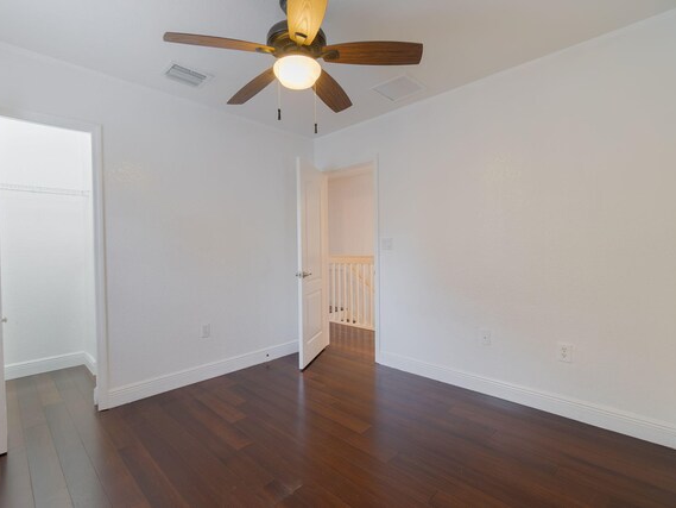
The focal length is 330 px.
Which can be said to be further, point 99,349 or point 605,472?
point 99,349

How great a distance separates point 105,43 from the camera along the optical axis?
81.8 inches

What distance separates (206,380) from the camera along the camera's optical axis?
3.03 meters

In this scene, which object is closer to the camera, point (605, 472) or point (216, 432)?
point (605, 472)

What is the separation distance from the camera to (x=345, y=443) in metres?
2.05

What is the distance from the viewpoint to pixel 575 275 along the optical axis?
2287mm

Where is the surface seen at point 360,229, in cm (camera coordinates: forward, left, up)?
(639, -43, 48)

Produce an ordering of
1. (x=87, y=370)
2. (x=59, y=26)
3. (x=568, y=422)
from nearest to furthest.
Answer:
1. (x=59, y=26)
2. (x=568, y=422)
3. (x=87, y=370)

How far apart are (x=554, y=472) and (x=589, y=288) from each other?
117 cm

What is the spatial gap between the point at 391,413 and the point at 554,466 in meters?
0.99

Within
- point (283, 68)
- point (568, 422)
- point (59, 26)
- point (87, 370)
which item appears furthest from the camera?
point (87, 370)

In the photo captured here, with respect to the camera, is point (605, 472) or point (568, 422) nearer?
point (605, 472)

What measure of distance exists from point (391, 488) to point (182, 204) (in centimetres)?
262

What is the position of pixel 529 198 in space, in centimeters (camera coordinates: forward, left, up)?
(247, -141, 41)

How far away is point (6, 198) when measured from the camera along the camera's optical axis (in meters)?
3.07

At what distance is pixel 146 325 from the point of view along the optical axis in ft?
8.84

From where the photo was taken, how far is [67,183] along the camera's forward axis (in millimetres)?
3410

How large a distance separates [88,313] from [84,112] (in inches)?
79.3

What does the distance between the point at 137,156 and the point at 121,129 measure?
0.22 m

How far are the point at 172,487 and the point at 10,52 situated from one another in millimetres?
2839

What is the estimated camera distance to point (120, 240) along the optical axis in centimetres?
256

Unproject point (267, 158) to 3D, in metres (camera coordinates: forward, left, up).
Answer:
(3.56, 0.77, 1.03)

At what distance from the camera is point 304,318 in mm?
3330
